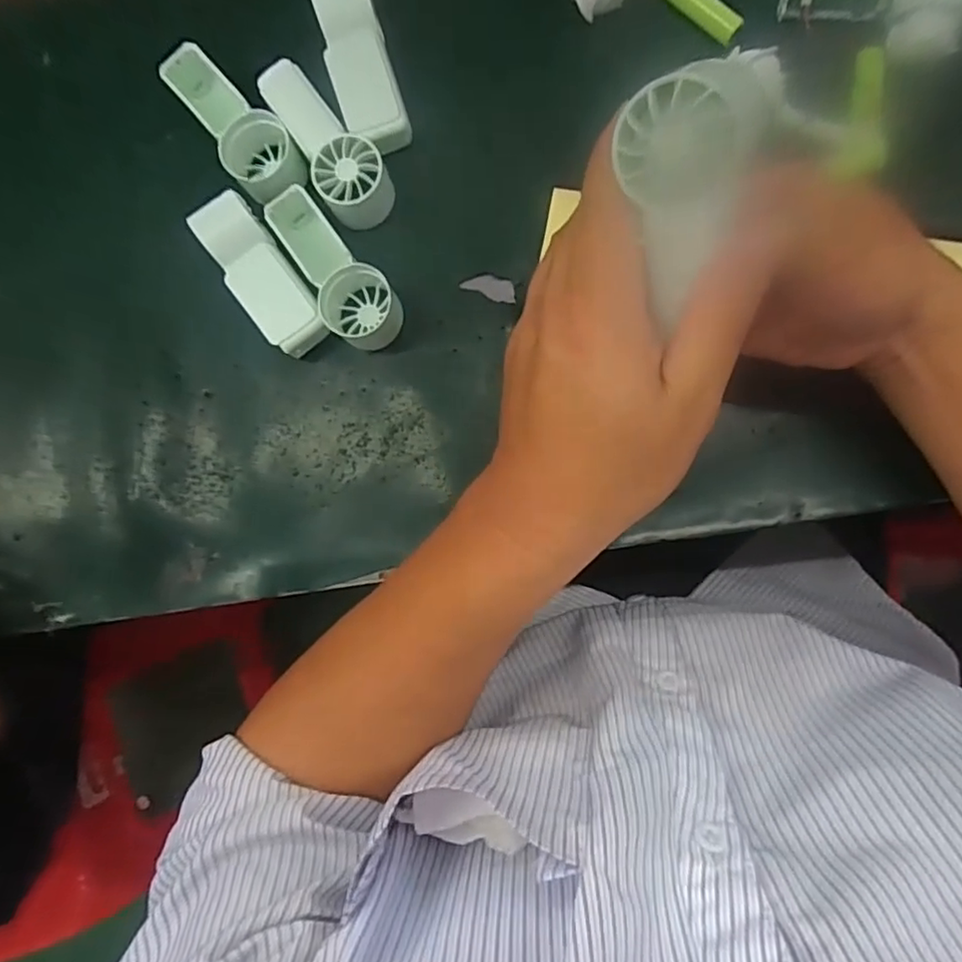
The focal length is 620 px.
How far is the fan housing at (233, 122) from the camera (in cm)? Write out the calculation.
Edges: (182, 43), (285, 190)
Physical span: about 10.5 cm
Span in the image = sqrt((285 - 182)^2 + (190 - 43)^2) = 179 px
Distance = focal length * physical span / span in the image = 620 * 10.5 / 179 = 36.4 cm
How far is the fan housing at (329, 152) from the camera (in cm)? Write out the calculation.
Edges: (283, 58), (379, 225)
Physical span: about 11.0 cm
Span in the image = sqrt((379 - 283)^2 + (225 - 58)^2) = 193 px
Distance = focal length * physical span / span in the image = 620 * 11.0 / 193 = 35.3 cm
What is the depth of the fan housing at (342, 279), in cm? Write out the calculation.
Edges: (276, 198), (389, 345)
Physical span: about 10.6 cm
Span in the image = sqrt((389 - 276)^2 + (345 - 198)^2) = 185 px
Distance = focal length * physical span / span in the image = 620 * 10.6 / 185 = 35.5 cm
